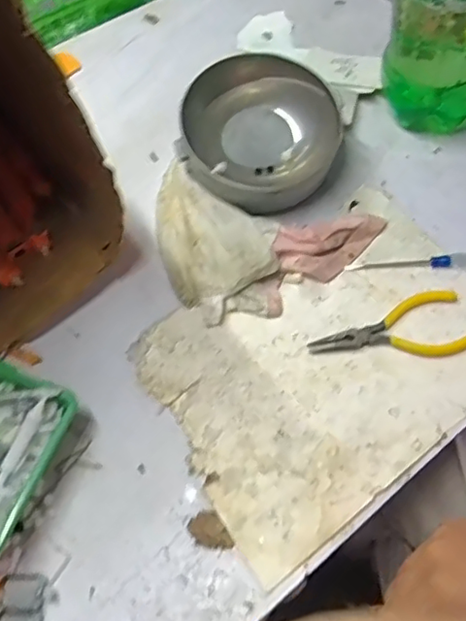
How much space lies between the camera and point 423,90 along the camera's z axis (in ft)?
1.654

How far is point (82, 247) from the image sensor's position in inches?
19.66

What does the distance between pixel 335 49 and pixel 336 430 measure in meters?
0.423

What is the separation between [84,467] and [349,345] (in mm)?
215

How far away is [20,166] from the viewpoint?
1.736 ft

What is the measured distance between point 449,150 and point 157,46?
34.7 centimetres

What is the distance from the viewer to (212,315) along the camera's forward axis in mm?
483

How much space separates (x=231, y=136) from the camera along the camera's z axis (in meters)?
0.532

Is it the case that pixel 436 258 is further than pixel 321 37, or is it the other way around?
pixel 321 37

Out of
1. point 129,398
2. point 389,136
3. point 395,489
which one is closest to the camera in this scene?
point 395,489

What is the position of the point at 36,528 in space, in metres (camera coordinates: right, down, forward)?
(-0.131, 0.143, 0.432)

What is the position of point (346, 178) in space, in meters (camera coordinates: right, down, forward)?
(0.110, -0.129, 0.536)

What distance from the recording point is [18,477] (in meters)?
0.414

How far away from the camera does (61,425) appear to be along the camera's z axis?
433 millimetres

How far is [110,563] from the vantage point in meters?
0.423

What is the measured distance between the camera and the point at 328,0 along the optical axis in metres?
0.645

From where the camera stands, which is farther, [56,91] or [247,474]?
[247,474]

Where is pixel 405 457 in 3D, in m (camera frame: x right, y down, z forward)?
(0.124, 0.103, 0.422)

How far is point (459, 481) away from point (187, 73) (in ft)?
1.592

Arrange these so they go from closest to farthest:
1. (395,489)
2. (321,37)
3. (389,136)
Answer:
1. (395,489)
2. (389,136)
3. (321,37)

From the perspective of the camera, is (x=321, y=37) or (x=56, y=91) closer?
(x=56, y=91)

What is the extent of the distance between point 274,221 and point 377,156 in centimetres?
13.6

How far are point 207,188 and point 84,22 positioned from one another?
1.079 ft
